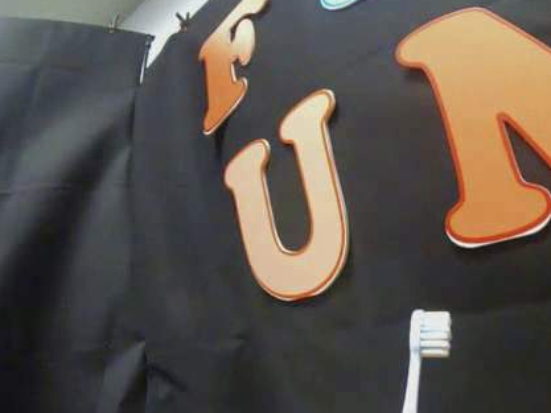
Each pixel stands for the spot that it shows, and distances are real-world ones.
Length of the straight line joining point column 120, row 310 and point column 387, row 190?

28.9 inches.

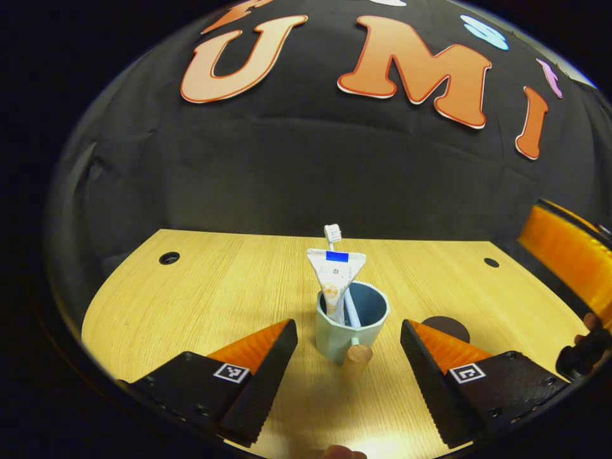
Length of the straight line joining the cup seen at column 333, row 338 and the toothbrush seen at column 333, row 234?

5.1 inches.

